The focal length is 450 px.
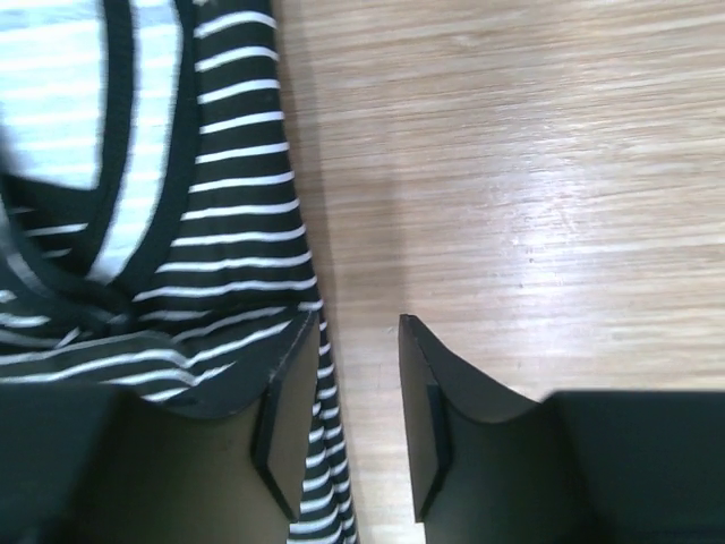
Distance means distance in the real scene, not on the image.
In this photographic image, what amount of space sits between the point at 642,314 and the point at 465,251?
0.070 meters

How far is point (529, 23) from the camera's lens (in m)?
0.140

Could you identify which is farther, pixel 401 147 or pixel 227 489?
pixel 401 147

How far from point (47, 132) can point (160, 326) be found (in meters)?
0.083

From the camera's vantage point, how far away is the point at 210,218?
6.24 inches

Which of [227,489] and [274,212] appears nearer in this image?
[227,489]

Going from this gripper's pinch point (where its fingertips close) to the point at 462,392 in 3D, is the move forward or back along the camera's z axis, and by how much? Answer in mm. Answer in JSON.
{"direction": "back", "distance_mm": 68}

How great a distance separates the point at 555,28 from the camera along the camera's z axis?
0.459ft

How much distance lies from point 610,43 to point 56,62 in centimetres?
18.8

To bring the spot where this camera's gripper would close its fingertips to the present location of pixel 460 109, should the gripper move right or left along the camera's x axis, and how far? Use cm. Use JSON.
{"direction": "right", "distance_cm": 3.5}

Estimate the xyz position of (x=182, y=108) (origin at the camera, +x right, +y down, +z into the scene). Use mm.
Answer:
(-62, -56, 152)

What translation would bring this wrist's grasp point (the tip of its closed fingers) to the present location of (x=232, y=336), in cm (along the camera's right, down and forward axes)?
(-4.4, 0.5, 1.0)

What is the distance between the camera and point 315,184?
0.528ft

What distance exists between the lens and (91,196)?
16.5 cm

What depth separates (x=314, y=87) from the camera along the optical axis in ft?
0.498

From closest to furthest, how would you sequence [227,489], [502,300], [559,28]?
1. [227,489]
2. [559,28]
3. [502,300]

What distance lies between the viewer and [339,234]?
0.165 meters

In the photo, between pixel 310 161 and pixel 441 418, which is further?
pixel 310 161

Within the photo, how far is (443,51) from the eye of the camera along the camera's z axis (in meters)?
0.145

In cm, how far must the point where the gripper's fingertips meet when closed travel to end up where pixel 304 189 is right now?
5.3

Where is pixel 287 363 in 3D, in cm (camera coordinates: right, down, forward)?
(-1.7, 2.0, 9.9)

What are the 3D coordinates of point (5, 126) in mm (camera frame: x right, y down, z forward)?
(-134, -54, 164)

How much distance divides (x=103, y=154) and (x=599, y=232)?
0.594 ft

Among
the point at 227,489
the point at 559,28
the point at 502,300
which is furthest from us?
the point at 502,300

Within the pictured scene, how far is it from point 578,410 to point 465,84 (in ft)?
0.442

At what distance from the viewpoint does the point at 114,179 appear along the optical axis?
162 millimetres

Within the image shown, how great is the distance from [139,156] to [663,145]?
0.180 meters
